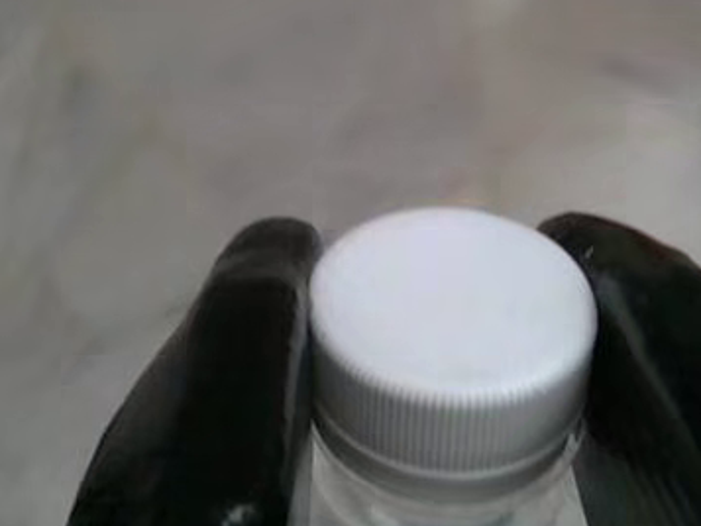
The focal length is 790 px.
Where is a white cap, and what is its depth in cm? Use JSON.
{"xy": [454, 316], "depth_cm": 7.4}
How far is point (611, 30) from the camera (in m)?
0.82
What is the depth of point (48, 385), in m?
0.67
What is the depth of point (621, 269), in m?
0.07
